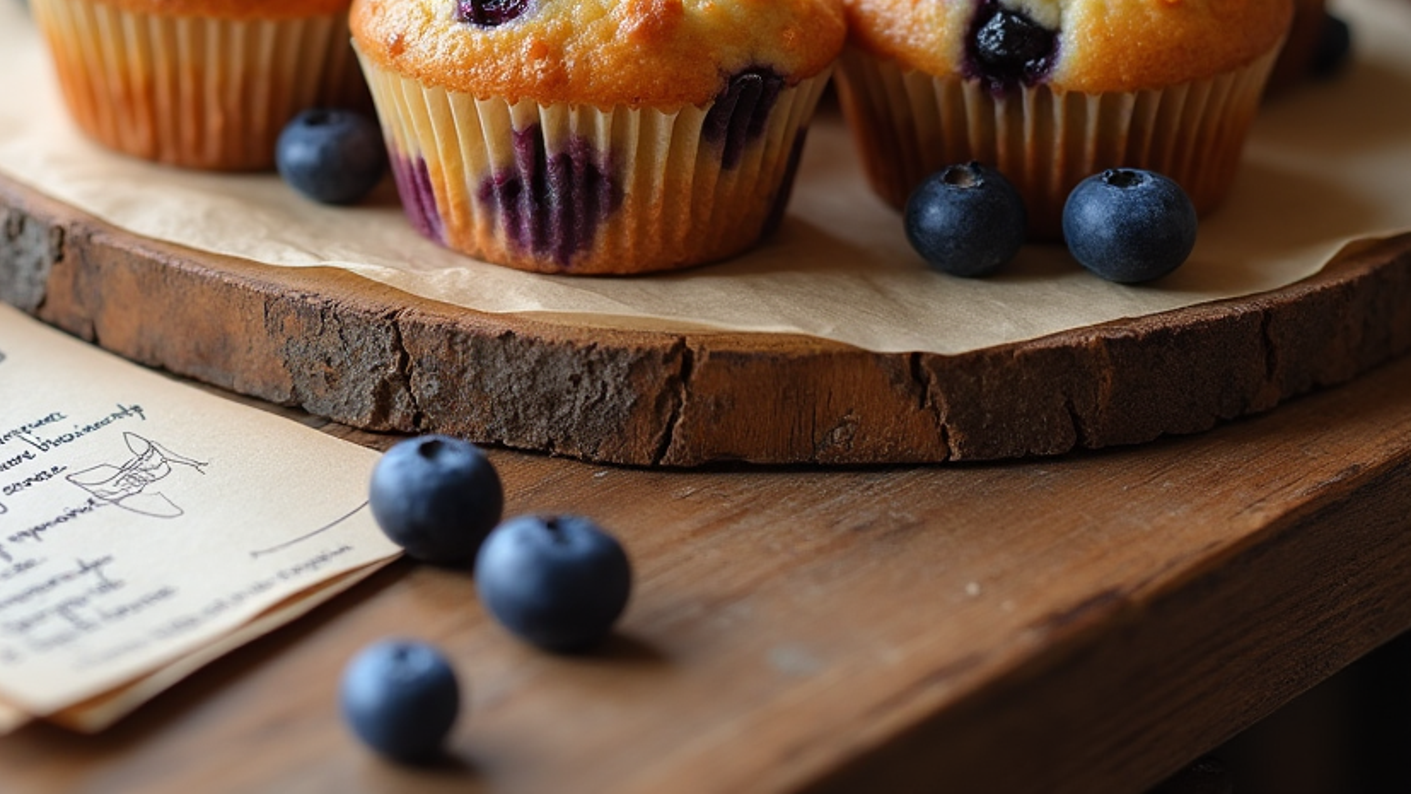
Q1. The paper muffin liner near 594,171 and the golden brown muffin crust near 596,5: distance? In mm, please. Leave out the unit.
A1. 24

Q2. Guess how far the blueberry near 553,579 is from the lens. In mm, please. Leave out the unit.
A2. 454

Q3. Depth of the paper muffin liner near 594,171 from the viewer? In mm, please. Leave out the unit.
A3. 520

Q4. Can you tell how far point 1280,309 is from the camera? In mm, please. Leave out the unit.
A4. 511

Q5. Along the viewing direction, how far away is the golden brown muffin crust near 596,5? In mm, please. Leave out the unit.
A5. 521

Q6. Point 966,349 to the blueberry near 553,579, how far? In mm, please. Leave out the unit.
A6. 77

